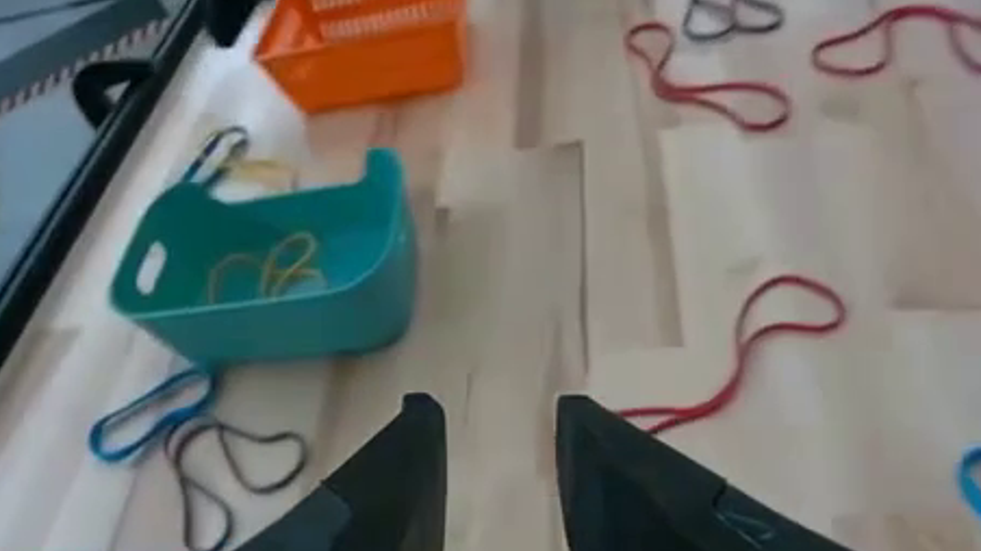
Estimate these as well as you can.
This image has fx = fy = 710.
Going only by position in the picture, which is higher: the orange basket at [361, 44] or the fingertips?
the orange basket at [361, 44]
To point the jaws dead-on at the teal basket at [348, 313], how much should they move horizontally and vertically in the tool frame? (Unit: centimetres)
5.3 to the left, 6.2 down
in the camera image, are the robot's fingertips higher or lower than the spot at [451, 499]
higher
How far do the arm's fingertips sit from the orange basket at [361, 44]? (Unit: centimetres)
41.0
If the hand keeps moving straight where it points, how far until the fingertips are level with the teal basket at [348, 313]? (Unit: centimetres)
21.0
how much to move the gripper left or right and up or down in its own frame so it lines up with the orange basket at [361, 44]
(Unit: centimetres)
6.3 to the left, 5.7 up
